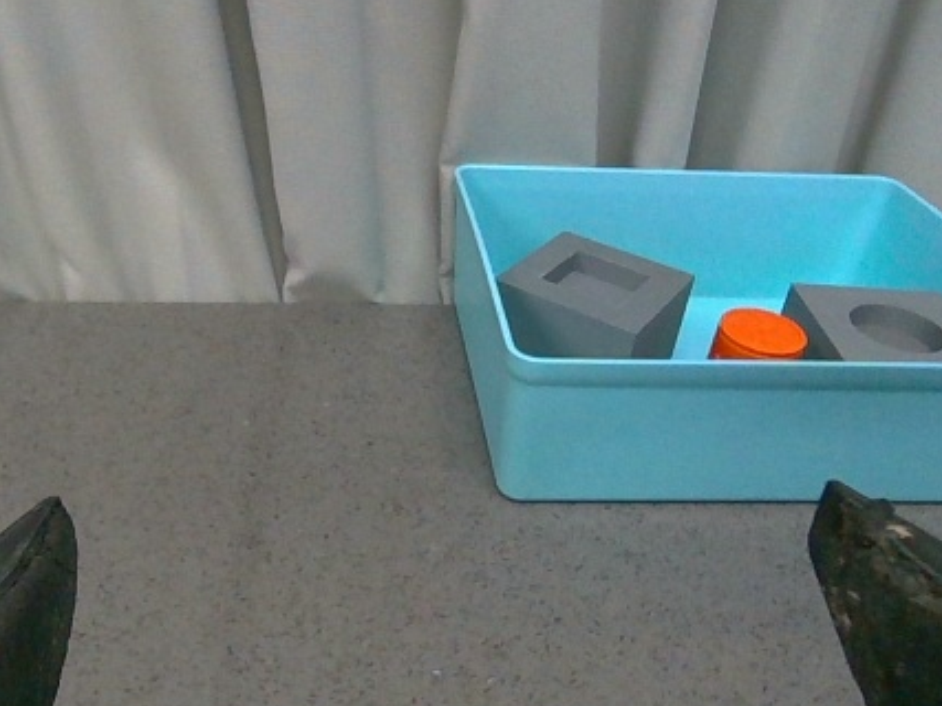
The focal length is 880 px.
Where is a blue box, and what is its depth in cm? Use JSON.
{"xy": [687, 426], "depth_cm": 44.6}
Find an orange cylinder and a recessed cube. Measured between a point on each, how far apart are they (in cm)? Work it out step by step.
Orange cylinder: pixel (751, 332), depth ≈ 50.2 cm
Recessed cube: pixel (852, 323), depth ≈ 51.2 cm
Offset across the image ≈ 6.5 cm
Depth offset = 51.2 - 50.2 = 1.0 cm
Distance = sqrt(offset across the image^2 + depth offset^2) = sqrt(6.5^2 + 1.0^2) = 6.6 cm
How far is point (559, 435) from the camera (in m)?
0.448
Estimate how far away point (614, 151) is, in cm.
63.1
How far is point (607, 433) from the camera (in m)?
0.447
